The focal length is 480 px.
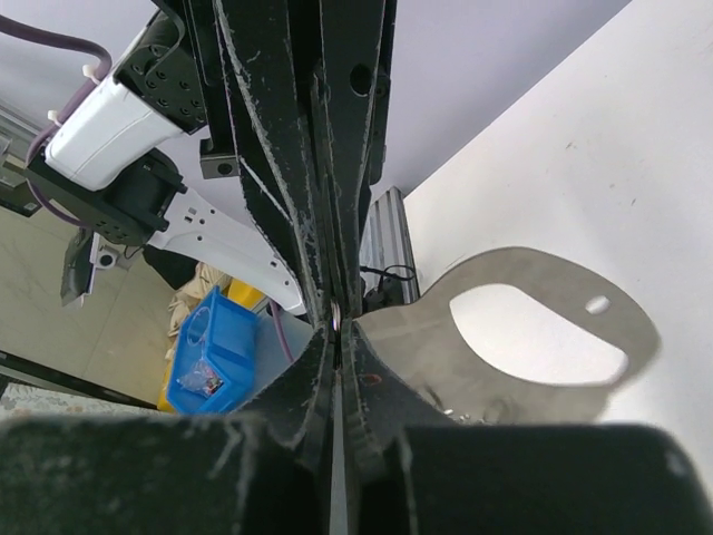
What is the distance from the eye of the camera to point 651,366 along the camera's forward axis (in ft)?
1.281

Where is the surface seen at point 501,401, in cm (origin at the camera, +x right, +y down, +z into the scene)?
(14.6, 13.5, 48.4)

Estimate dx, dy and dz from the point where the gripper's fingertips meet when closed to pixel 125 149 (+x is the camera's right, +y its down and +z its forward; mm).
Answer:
(-175, -111, 221)

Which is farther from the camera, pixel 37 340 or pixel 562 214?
pixel 37 340

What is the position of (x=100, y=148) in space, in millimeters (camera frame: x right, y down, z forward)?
(-201, -93, 372)

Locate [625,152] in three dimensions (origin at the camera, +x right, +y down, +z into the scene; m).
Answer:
(0.284, -0.122, 0.514)

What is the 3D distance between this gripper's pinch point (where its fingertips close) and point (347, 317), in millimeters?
4

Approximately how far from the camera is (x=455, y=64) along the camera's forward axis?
70.5 cm

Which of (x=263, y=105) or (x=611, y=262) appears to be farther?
(x=611, y=262)

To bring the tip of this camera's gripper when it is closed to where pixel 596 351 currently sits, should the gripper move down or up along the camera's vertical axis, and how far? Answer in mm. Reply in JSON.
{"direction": "down", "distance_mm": 56}

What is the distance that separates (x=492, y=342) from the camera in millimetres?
527

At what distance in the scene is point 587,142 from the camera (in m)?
0.561

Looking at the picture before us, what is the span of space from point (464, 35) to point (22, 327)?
8.549ft

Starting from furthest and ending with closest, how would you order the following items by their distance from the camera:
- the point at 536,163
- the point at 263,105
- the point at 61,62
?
the point at 61,62 → the point at 536,163 → the point at 263,105

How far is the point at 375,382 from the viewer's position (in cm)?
9.3

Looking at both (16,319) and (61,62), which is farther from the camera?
(16,319)

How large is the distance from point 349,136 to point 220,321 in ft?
2.849

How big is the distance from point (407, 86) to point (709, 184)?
431 millimetres

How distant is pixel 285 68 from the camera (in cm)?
14.5

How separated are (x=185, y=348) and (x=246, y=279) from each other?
52.5 cm

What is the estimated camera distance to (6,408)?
2.200m

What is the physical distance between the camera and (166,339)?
2.889 meters

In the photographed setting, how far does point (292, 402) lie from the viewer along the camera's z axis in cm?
8.2

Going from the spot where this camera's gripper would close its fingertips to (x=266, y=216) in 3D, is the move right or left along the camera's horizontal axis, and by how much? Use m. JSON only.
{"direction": "left", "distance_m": 0.030}

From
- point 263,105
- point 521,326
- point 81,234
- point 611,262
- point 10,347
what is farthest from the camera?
point 10,347

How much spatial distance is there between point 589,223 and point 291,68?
44.5 cm

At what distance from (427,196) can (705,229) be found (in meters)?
0.411
